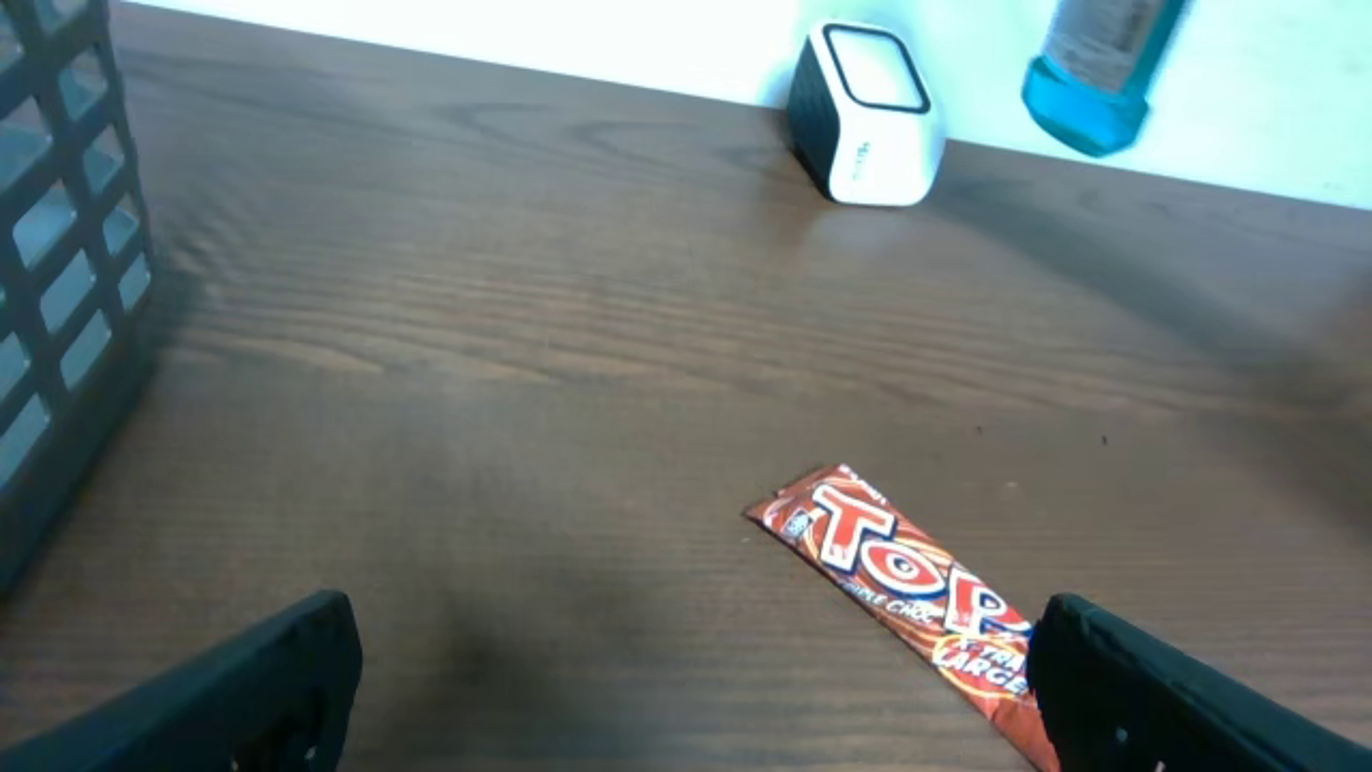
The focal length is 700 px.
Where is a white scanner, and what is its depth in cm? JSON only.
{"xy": [869, 112], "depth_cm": 46.6}
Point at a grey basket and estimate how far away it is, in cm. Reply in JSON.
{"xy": [54, 281], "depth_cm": 18.9}
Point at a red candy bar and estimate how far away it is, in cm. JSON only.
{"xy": [912, 584], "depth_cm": 26.4}
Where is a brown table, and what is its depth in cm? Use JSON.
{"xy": [539, 365], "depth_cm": 32.5}
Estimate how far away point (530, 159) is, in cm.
45.6
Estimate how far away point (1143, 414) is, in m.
0.403
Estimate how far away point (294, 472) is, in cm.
25.7
